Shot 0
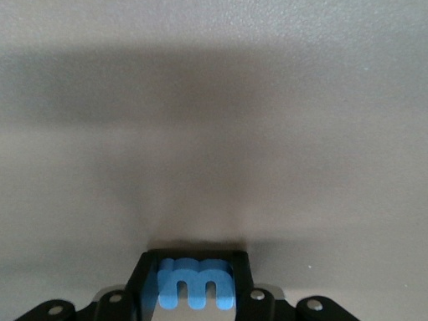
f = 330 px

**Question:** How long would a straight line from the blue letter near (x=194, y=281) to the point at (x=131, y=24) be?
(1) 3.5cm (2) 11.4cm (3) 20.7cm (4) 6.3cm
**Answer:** (2) 11.4cm

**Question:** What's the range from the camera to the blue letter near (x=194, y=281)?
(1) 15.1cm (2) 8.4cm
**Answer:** (1) 15.1cm

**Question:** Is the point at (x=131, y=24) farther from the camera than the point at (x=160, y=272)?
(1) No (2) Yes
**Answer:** (1) No

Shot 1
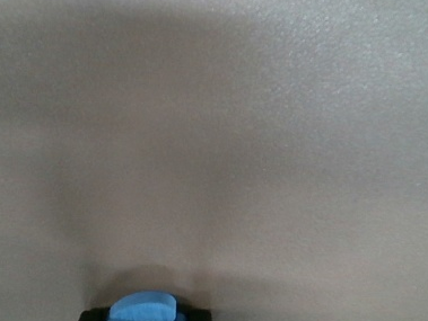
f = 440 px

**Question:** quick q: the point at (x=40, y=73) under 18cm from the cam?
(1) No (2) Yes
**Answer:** (2) Yes

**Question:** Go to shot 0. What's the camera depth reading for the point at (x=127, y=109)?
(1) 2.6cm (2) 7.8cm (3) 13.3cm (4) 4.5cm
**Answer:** (3) 13.3cm

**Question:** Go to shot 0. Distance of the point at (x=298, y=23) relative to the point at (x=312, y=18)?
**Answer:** 0.5cm

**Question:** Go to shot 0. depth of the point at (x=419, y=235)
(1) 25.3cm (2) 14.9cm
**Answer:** (2) 14.9cm

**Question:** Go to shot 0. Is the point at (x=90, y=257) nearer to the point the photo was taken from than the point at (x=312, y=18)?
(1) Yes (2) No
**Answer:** (2) No

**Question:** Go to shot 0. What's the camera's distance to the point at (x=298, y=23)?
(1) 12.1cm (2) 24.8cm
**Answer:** (1) 12.1cm

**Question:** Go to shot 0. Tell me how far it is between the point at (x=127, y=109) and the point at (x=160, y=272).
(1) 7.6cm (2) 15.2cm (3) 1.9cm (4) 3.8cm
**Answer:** (1) 7.6cm

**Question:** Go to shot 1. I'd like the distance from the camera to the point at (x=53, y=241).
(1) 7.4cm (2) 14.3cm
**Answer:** (2) 14.3cm

